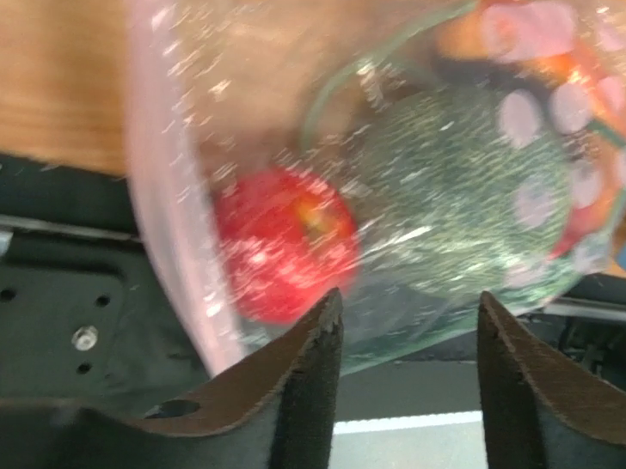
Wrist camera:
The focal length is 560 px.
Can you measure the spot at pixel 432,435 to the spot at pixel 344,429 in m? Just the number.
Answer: 0.103
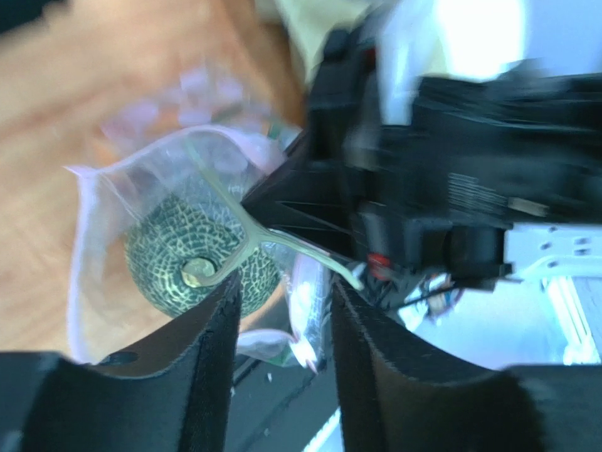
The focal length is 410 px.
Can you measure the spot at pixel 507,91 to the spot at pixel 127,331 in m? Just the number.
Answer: 0.341
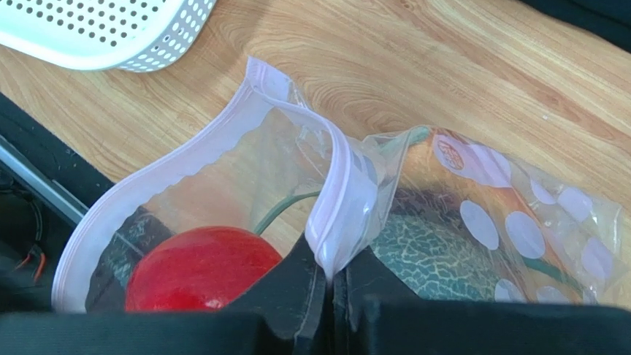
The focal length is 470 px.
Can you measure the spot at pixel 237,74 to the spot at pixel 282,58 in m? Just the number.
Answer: 0.041
